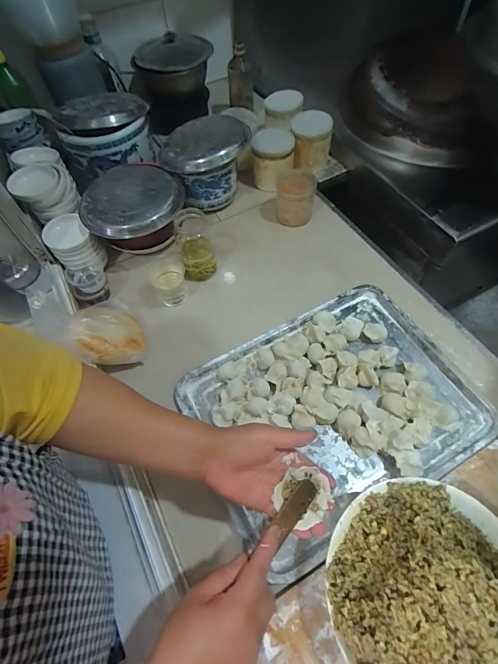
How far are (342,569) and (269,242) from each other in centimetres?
60.9

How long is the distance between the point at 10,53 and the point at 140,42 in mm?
341

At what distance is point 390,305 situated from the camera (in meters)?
0.653

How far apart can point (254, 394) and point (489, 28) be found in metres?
0.860

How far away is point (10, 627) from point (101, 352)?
377 mm

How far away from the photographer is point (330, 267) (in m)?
0.716

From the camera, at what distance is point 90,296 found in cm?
65.5

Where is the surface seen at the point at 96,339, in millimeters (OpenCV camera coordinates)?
(-244, 12, 548)

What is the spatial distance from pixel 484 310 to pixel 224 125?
143.2cm

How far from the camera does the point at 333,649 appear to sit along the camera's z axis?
15.52 inches

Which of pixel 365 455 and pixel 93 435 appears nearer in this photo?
pixel 93 435

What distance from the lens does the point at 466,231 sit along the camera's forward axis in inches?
27.77

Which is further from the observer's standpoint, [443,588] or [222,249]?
[222,249]

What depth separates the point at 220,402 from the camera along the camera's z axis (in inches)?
22.02

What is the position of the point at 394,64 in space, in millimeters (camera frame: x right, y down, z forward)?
(512, -944, 1212)

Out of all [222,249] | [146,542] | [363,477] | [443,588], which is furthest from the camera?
[222,249]

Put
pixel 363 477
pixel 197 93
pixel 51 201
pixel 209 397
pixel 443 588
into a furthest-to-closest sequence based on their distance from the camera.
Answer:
pixel 197 93
pixel 51 201
pixel 209 397
pixel 363 477
pixel 443 588

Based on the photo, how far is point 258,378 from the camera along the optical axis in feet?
1.902

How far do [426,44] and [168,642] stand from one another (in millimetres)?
1676

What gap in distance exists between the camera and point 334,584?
0.368 m

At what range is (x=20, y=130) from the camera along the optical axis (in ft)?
2.362

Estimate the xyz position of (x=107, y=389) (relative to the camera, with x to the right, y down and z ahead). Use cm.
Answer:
(-14.8, 5.9, 35.7)

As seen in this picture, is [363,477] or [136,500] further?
[363,477]
